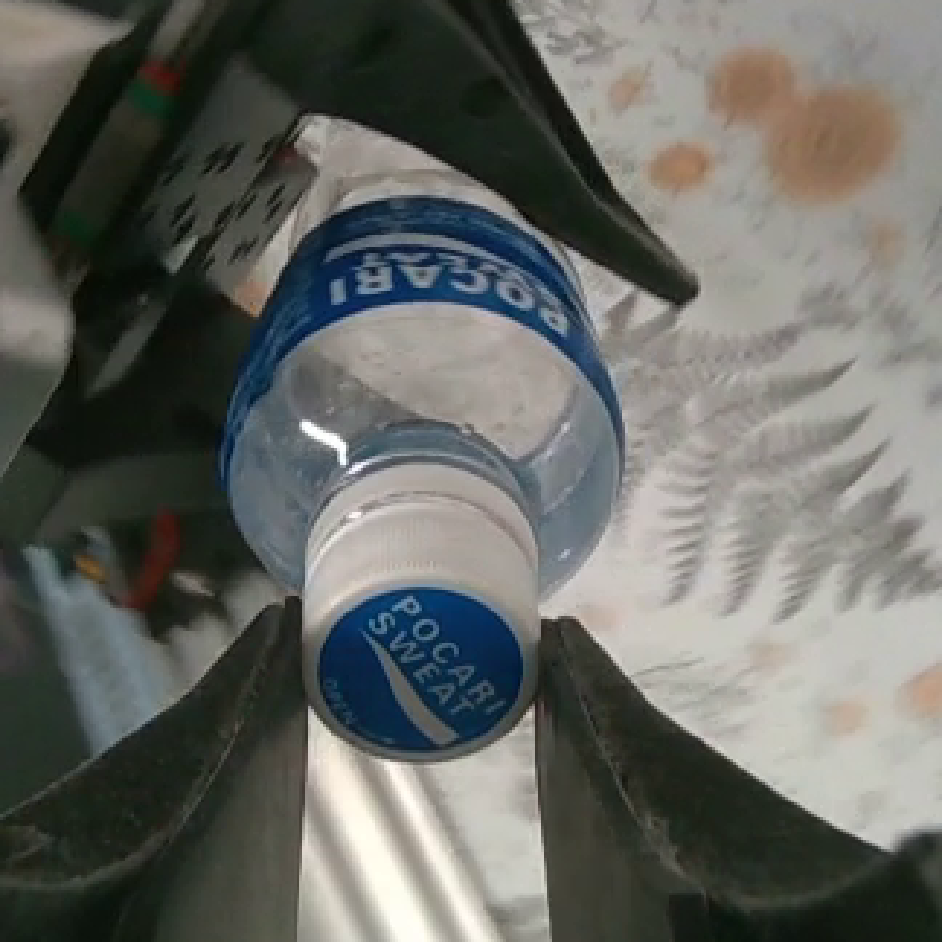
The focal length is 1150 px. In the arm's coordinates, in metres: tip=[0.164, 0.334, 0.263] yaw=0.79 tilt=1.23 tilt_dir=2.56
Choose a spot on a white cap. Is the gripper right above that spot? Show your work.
White cap: pixel (420, 594)
Where the gripper would land: (428, 633)
Gap right in the picture ~ 0.009 m
Gap up in the picture ~ 0.001 m
Picture right, in the arm's axes = (cos(yaw), sin(yaw)) = (cos(0.79), sin(0.79)) = (0.704, 0.710)
Picture up, in the arm's axes = (-sin(yaw), cos(yaw)) = (-0.710, 0.704)
Move = gap right * picture right + gap up * picture up = 0.009 * (0.704, 0.710) + 0.001 * (-0.710, 0.704) = (0.006, 0.007) m
Target = tip + move = (0.164, 0.334) + (0.006, 0.007) = (0.170, 0.341) m
Length of the move = sqrt(0.006**2 + 0.007**2) = 0.009 m
Lined up (within 0.02 m)? 0.009 < 0.02, so yes
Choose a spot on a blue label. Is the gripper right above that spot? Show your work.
Blue label: pixel (420, 667)
Where the gripper would land: (428, 633)
Gap right in the picture ~ 0.006 m
Gap up in the picture ~ -0.006 m
Picture right, in the arm's axes = (cos(yaw), sin(yaw)) = (cos(0.79), sin(0.79)) = (0.704, 0.710)
Picture up, in the arm's axes = (-sin(yaw), cos(yaw)) = (-0.710, 0.704)
Move = gap right * picture right + gap up * picture up = 0.006 * (0.704, 0.710) + (-0.006) * (-0.710, 0.704) = (0.008, 0.000) m
Target = tip + move = (0.164, 0.334) + (0.008, 0.000) = (0.172, 0.334) m
Length of the move = sqrt(0.008**2 + 0.000**2) = 0.008 m
Lined up (within 0.02 m)? 0.008 < 0.02, so yes
